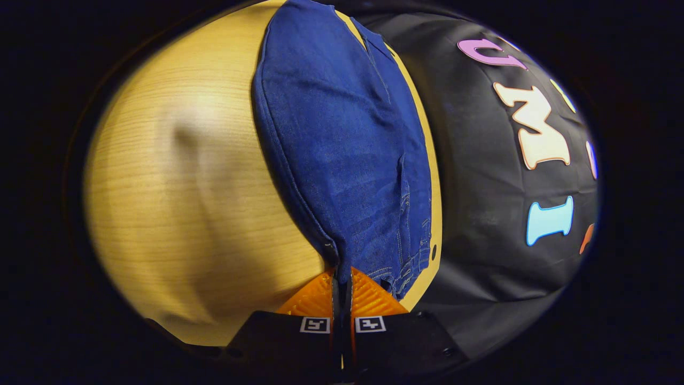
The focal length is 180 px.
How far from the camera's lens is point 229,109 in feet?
0.216

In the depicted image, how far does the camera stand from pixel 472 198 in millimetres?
435

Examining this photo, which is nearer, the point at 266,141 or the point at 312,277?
the point at 266,141

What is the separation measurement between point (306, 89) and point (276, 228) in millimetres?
108

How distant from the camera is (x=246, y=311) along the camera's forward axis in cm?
6.8

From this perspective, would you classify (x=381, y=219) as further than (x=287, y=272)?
Yes

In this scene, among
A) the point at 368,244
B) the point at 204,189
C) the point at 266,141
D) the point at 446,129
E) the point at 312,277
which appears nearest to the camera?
the point at 204,189

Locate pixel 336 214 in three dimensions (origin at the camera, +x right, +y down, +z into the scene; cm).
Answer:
(-0.4, 1.4, 11.8)

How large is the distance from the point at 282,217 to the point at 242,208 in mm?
26

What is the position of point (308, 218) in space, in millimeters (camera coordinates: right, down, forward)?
(-22, 15, 104)

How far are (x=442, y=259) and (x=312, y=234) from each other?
625mm

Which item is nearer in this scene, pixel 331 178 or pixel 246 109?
pixel 246 109

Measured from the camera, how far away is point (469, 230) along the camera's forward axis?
17.66 inches

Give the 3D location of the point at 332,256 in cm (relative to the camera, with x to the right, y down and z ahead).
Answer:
(-0.8, 4.9, 11.9)

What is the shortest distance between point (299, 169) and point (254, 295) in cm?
9.1

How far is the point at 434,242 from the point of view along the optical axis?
1.378ft

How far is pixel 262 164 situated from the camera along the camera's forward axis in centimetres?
8.6

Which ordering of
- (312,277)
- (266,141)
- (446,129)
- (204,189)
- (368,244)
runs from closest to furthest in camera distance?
(204,189) < (266,141) < (312,277) < (368,244) < (446,129)

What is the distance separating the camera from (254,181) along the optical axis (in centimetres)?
8.2

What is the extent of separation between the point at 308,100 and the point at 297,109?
1.4 cm

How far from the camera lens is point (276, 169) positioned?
9.1 cm

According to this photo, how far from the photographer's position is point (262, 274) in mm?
82

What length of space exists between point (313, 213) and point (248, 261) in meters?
0.051
